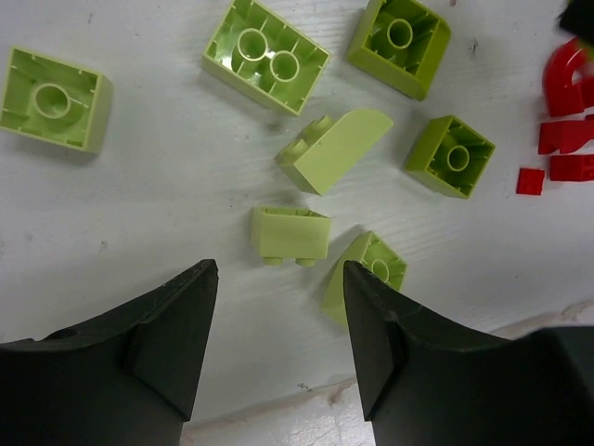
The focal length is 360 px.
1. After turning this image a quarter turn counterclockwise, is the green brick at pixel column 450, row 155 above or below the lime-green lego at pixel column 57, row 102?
above
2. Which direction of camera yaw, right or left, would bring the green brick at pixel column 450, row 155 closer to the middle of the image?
right
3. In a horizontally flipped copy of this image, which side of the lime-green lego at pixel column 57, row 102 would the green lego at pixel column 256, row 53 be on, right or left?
left
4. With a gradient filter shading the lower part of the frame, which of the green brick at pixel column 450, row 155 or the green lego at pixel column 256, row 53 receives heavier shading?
the green brick
